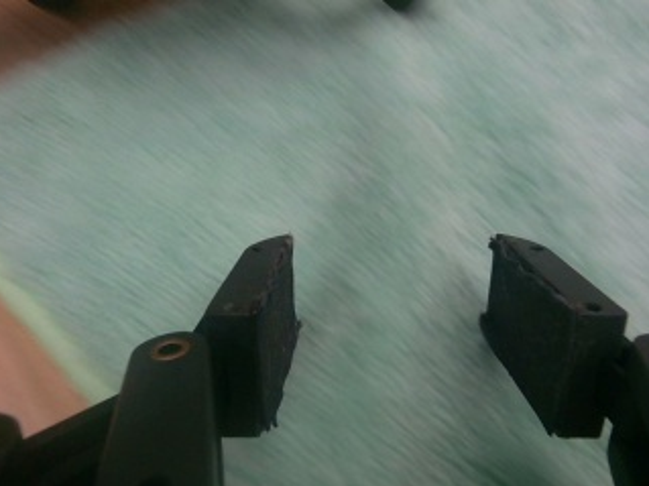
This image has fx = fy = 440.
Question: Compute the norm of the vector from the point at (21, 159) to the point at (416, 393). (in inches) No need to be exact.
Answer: 6 inches

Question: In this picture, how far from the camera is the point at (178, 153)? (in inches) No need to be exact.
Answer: 6 inches

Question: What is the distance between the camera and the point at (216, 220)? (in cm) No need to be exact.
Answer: 13 centimetres

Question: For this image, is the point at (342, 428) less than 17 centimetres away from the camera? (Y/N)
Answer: Y

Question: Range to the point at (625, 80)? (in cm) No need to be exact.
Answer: 15 centimetres

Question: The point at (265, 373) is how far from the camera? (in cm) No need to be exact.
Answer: 7 centimetres

